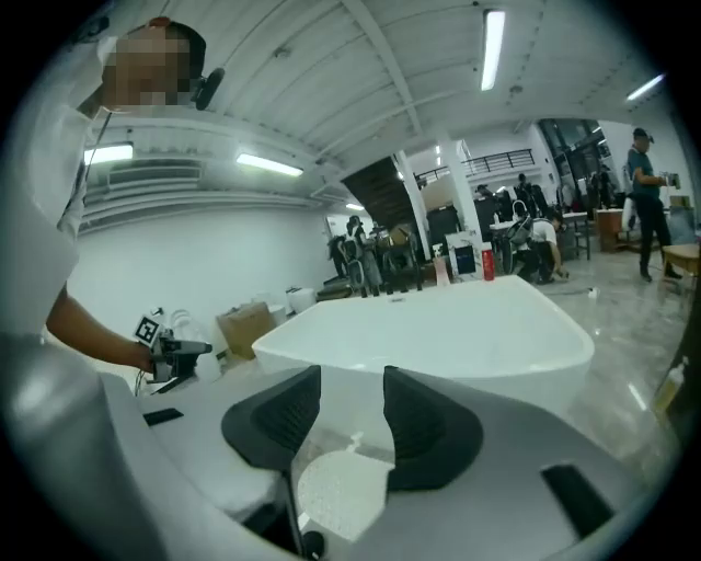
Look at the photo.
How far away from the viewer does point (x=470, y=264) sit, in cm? 213
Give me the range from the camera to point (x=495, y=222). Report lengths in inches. 82
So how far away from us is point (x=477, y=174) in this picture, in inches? 227
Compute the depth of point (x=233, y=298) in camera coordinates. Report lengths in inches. 101
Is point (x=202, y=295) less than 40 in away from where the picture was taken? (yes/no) No
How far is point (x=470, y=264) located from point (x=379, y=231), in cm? 239
